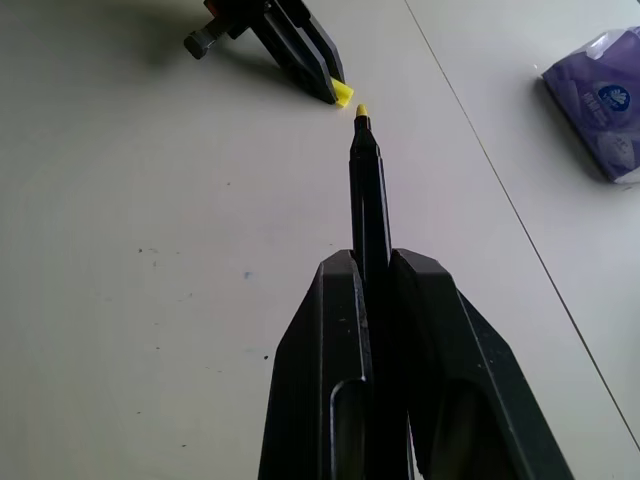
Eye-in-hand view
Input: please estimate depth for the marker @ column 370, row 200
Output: Somewhere near 3.9 inches.
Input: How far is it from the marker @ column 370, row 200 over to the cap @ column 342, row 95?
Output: Estimated: 7.3 inches.
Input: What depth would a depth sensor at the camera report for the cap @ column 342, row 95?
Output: Close to 10.3 inches.
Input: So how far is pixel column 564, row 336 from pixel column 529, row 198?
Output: Estimated: 3.8 inches.
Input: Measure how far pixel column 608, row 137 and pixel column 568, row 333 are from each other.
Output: I'd say 6.5 inches.
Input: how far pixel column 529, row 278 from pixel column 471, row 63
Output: Roughly 7.4 inches.
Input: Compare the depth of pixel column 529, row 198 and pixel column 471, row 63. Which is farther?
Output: That's pixel column 471, row 63.
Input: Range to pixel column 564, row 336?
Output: Approximately 9.4 inches.
